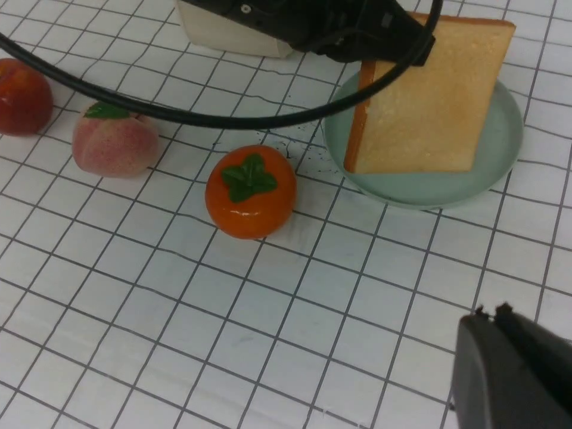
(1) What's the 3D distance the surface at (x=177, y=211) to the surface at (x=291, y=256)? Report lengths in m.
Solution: 0.126 m
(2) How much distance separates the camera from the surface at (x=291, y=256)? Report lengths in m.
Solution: 0.492 m
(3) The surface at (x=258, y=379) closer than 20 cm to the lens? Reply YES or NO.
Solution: NO
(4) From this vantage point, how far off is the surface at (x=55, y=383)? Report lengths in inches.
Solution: 18.0 in
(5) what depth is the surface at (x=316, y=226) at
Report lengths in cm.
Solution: 50.5 cm
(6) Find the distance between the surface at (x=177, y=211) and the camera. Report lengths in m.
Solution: 0.531 m
